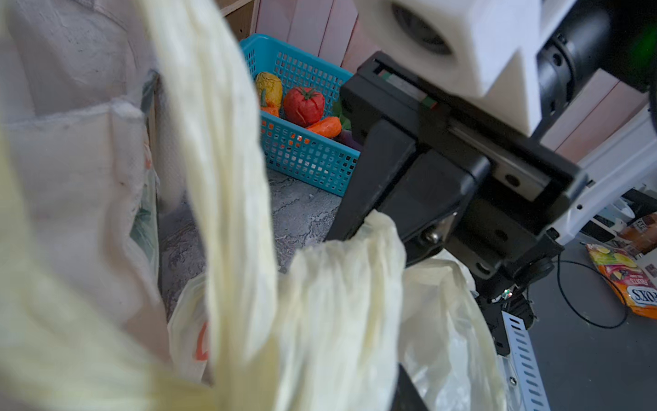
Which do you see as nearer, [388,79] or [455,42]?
[455,42]

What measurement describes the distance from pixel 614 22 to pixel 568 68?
44 mm

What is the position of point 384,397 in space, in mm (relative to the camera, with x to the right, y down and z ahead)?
(12, 39, 67)

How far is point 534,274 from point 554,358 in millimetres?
163

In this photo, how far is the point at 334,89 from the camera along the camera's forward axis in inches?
24.44

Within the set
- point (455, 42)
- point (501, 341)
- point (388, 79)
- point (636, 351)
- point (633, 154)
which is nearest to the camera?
point (455, 42)

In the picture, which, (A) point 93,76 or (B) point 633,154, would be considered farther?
(B) point 633,154

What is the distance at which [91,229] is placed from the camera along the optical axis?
5.30 inches

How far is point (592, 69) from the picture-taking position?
0.159 meters

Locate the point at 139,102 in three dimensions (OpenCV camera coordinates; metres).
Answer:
(-0.079, -0.041, 0.133)

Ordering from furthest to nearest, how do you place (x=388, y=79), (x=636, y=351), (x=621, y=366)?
(x=636, y=351)
(x=621, y=366)
(x=388, y=79)

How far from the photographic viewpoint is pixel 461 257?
15.5 cm

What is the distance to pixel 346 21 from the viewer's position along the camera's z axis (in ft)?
1.961

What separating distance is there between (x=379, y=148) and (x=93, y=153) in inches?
4.16

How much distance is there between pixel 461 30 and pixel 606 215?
0.946 m

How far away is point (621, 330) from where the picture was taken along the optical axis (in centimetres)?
53.5

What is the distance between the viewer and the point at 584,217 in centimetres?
35.5

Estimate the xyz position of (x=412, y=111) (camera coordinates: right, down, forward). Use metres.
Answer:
(0.035, -0.036, 0.127)

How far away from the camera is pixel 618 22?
0.152 meters

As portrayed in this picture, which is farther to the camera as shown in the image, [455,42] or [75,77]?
[75,77]

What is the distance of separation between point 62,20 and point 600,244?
98.8 cm

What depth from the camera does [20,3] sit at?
0.765 ft

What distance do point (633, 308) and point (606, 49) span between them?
64.6 cm
